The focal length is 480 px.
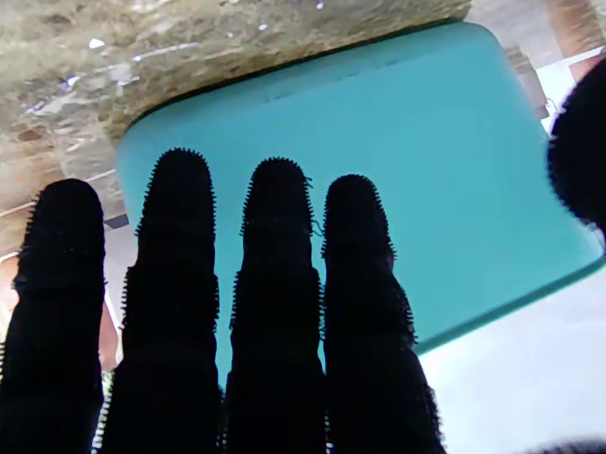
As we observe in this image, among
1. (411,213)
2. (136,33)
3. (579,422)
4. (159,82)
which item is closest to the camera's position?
(136,33)

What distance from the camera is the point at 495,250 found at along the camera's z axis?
0.788ft

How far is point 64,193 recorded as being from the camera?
0.358 ft

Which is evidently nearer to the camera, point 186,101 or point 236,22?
point 236,22

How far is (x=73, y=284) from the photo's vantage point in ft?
0.332

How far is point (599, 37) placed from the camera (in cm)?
51.2

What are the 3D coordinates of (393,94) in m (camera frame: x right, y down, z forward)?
(0.045, -0.068, 0.242)

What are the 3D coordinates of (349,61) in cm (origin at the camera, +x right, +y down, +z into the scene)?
(2.3, -8.3, 23.8)

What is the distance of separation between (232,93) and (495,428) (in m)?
0.571

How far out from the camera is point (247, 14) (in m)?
0.171

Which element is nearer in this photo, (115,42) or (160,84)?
(115,42)

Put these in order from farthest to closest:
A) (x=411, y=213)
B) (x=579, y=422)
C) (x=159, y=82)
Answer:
(x=579, y=422), (x=411, y=213), (x=159, y=82)

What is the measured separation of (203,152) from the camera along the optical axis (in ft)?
0.714

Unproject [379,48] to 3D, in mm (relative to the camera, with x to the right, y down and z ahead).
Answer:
(39, -92, 245)

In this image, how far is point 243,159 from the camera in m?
0.220

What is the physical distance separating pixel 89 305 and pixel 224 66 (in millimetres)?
140

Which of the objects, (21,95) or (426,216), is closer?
(21,95)

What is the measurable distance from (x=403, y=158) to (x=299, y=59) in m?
0.072

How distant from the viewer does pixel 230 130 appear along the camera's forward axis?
220 mm

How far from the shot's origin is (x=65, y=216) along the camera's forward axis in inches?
4.20

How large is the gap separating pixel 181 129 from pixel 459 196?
0.139 metres

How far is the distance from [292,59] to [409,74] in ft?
0.202

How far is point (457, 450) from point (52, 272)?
0.621 m
